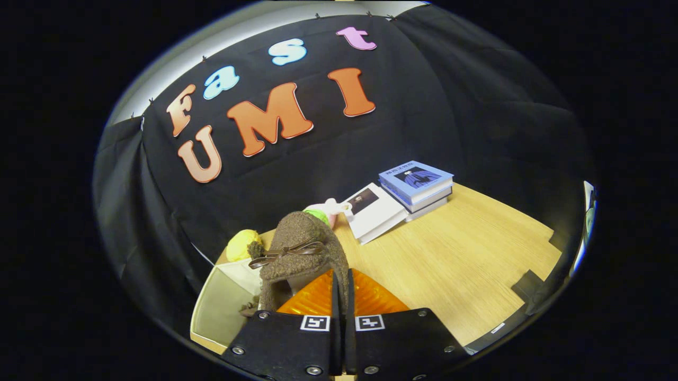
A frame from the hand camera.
What's the range from the camera to the yellow plush near column 242, row 244? (Unit: m)
0.573 meters
What distance is the wooden table near column 455, row 254 from the camera at? (Unit: m)
0.301 meters
Need depth of pixel column 391, row 309 from the camera. (Unit: m)
0.076 meters
How far do you reckon pixel column 305, row 184 is from the yellow plush near column 242, row 244? (Unit: m)
0.427 meters
Checking: how far is pixel column 221, row 300 from the wooden table near column 455, row 254? (Unit: m)
0.543 meters
